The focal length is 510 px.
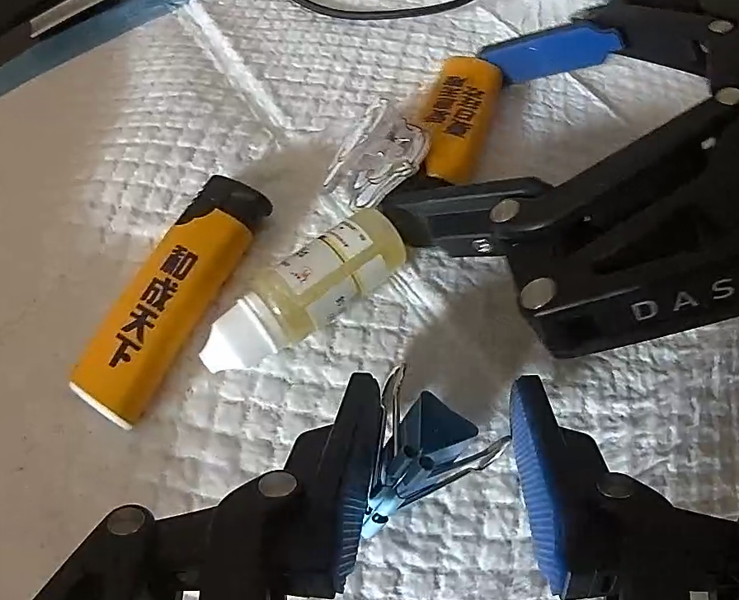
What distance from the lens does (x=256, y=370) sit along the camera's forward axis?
5.29 inches

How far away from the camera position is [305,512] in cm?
7.7

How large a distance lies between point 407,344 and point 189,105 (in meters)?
0.126

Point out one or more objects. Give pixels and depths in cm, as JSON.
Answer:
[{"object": "white quilted mat", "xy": [697, 433], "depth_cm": 12.7}, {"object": "dark blue binder clip", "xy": [435, 428], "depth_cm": 11.5}]

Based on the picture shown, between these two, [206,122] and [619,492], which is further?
[206,122]

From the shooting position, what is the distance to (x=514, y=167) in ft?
0.556

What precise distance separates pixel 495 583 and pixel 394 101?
0.165 metres

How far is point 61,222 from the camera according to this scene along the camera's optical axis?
15.6cm

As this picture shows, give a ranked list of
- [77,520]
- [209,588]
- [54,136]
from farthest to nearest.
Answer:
[54,136]
[77,520]
[209,588]

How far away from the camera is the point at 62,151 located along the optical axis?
6.69 inches

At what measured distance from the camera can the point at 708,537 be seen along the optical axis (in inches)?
2.42

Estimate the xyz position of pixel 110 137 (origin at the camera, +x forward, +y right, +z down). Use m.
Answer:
(0.173, -0.103, -0.061)

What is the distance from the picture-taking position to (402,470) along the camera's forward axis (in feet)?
0.368

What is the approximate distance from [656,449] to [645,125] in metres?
0.138

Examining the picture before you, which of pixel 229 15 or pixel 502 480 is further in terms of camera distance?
pixel 229 15

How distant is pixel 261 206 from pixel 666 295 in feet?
0.370

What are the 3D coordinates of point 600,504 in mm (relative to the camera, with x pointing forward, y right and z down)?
(71, 36, 34)

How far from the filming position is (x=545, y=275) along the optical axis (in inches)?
3.88
